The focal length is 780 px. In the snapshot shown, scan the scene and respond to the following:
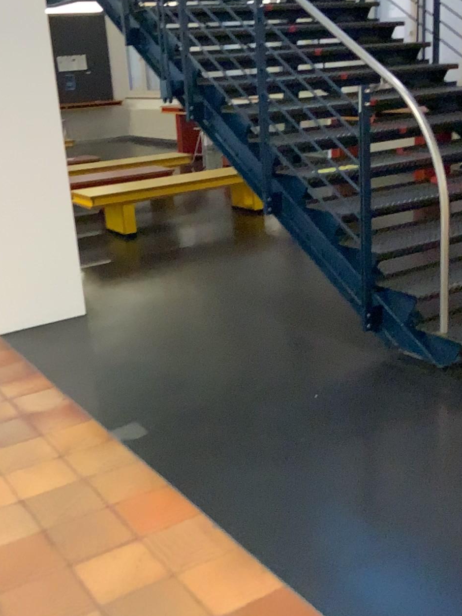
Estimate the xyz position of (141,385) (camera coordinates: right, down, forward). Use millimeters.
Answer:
(-446, 387, 3912)

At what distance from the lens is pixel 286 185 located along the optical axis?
4722 mm

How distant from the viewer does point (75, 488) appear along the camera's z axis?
298 centimetres

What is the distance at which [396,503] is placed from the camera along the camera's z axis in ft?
9.03

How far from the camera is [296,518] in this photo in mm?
2706

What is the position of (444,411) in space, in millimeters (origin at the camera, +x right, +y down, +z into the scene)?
(940, 454, 3459)

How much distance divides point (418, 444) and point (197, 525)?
101 centimetres

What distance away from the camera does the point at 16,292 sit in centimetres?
485

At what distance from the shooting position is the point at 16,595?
238cm

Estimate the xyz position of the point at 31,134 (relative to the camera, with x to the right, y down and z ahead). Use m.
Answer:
(-1.20, -1.04, 4.67)

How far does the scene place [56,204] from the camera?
4870 mm

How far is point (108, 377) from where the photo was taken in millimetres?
4041

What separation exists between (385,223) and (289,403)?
137 centimetres

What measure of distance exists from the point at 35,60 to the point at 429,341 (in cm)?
278

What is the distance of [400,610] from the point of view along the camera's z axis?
7.29 ft

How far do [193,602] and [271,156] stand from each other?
9.95ft
